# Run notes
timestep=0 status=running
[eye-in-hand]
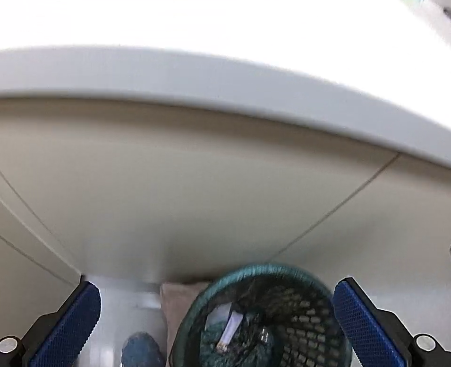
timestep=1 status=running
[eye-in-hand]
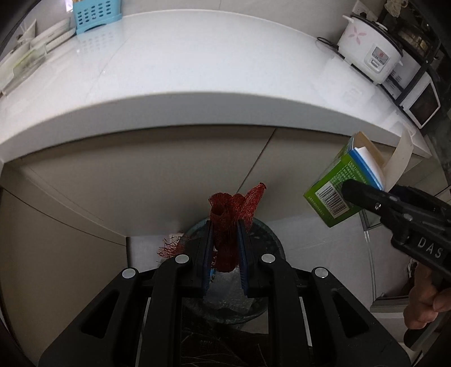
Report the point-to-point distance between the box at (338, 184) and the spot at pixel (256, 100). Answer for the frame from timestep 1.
104 millimetres
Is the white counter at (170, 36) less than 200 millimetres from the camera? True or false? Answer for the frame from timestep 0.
true
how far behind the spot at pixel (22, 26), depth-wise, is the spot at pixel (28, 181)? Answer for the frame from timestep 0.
149 millimetres
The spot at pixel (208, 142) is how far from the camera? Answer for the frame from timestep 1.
210 millimetres
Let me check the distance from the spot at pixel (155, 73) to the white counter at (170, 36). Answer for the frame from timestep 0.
21 millimetres
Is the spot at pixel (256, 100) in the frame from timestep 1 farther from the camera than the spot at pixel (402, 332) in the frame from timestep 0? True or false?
true
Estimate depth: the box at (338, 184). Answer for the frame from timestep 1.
129 millimetres
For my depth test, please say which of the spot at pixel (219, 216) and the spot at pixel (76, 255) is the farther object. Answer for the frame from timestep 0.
the spot at pixel (76, 255)
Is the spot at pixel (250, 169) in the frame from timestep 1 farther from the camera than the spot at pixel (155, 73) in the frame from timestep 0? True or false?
true
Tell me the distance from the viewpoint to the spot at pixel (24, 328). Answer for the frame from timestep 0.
369 millimetres
